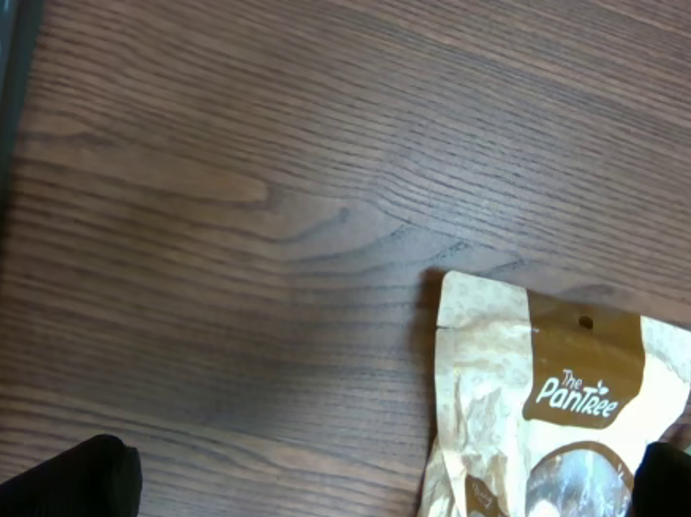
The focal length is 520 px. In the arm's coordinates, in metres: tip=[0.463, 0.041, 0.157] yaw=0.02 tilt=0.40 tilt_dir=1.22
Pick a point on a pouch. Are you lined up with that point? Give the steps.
Pouch: pixel (552, 413)
Going straight down, the gripper lands at: (328, 325)
Offset right in the picture ≈ 0.102 m
Offset up in the picture ≈ -0.038 m
Picture right, in the arm's axes = (cos(yaw), sin(yaw)) = (cos(0.02), sin(0.02)) = (1.000, 0.020)
Picture up, in the arm's axes = (-sin(yaw), cos(yaw)) = (-0.020, 1.000)
Move = offset right * picture right + offset up * picture up = 0.102 * (1.000, 0.020) + (-0.038) * (-0.020, 1.000) = (0.103, -0.036) m
New position = tip + move = (0.463, 0.041) + (0.103, -0.036) = (0.566, 0.005) m
Length of the move = sqrt(0.103^2 + (-0.036)^2) = 0.109 m
Lined up (within 0.02 m)? 0.109 >= 0.02, so no
